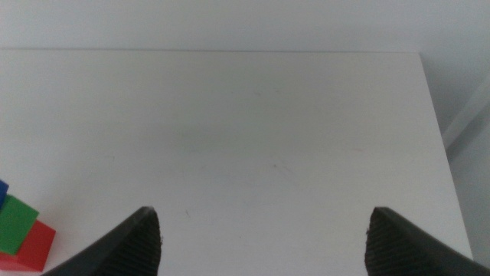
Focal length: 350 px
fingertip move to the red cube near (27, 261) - 0.24 m left / 0.18 m down / 0.21 m forward
